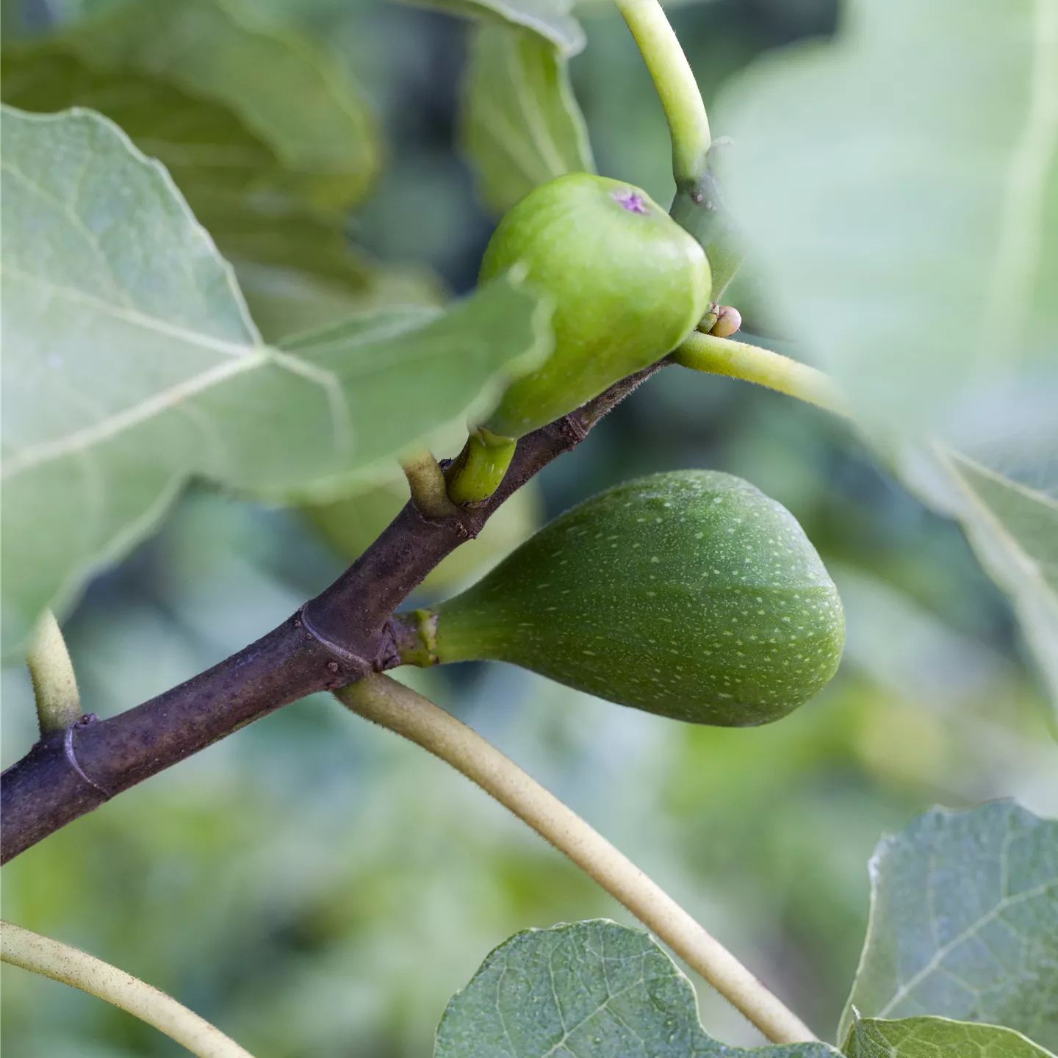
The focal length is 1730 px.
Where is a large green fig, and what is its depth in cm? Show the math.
Location: (656, 604)
Endpoints: (399, 617), (840, 601)
Span in pixels = sqrt((840 - 399)^2 + (617 - 601)^2) = 441 px
Actual span ≈ 5.9 cm
Depth = focal length * actual span / span in pixels = 1730 * 5.9 / 441 = 23.1 cm
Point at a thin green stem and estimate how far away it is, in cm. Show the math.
Location: (577, 846)
Endpoints: (369, 676), (810, 1040)
Span in pixels = sqrt((810 - 369)^2 + (1040 - 676)^2) = 572 px
Actual span ≈ 7.3 cm
Depth = focal length * actual span / span in pixels = 1730 * 7.3 / 572 = 22.1 cm
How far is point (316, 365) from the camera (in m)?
0.179
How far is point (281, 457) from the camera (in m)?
0.169
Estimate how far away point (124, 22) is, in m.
0.297
